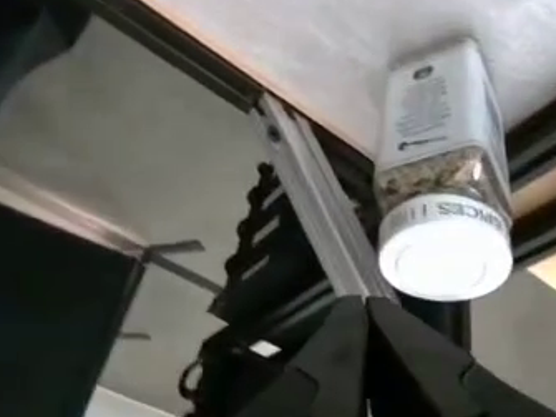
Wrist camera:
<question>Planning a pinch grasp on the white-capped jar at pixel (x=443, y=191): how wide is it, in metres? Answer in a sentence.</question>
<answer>Edge to edge, the white-capped jar at pixel (x=443, y=191) spans 0.050 metres.</answer>
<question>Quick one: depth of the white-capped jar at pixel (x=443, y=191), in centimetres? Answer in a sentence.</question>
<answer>From where the picture was taken, the white-capped jar at pixel (x=443, y=191) is about 18.0 centimetres away.</answer>
